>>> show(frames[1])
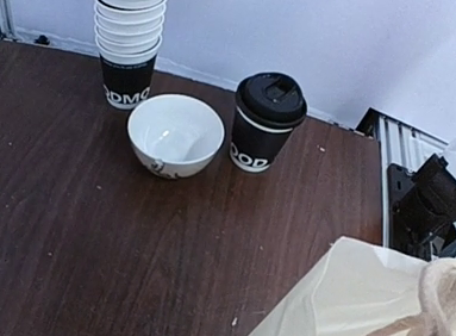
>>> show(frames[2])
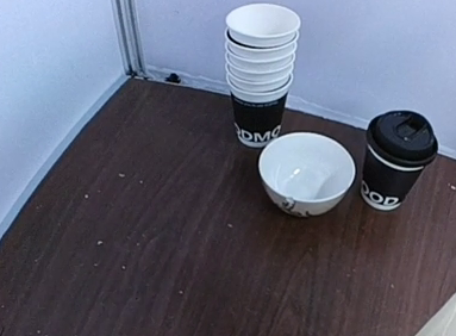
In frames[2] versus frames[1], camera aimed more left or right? Left.
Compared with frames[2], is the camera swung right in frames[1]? Yes.
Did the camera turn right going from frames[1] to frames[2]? No.
